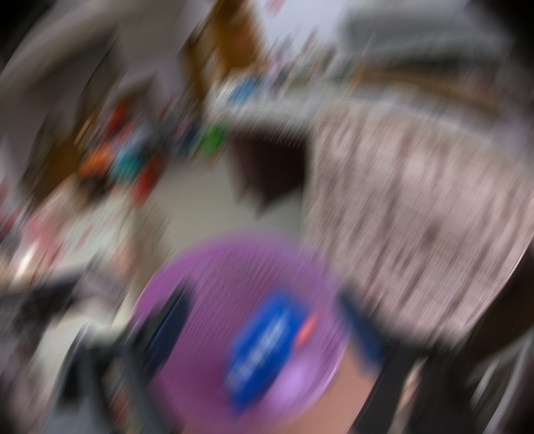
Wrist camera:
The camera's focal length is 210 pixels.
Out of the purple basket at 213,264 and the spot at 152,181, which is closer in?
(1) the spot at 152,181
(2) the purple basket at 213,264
(2) the purple basket at 213,264
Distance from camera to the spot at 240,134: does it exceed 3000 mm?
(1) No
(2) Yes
(1) No
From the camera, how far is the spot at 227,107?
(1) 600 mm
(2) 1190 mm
(2) 1190 mm
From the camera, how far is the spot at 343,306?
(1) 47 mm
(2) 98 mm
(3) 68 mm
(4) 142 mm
(2) 98 mm
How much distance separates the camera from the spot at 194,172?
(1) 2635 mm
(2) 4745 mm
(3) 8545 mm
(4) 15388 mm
(1) 2635 mm
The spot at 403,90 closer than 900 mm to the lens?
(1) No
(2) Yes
(2) Yes
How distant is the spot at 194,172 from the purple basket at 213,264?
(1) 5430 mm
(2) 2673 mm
(2) 2673 mm
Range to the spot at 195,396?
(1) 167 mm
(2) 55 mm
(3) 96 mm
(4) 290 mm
(1) 167 mm
